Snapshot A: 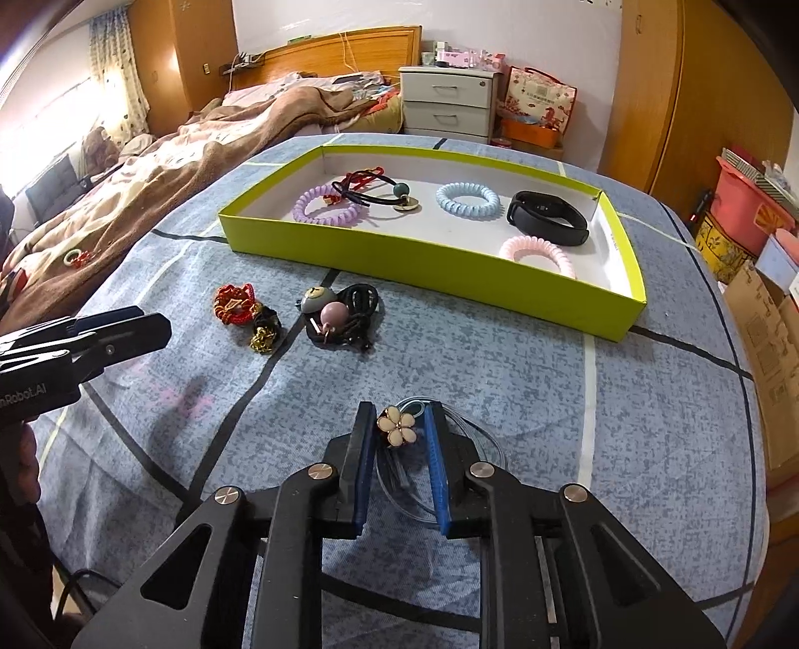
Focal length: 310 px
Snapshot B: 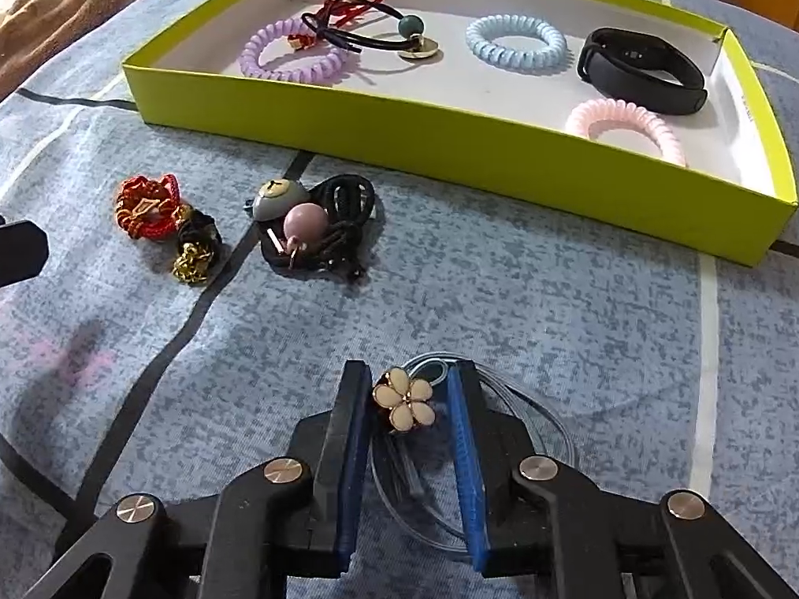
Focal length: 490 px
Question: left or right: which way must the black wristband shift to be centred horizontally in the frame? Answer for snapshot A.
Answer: left

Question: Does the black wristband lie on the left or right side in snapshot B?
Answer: right

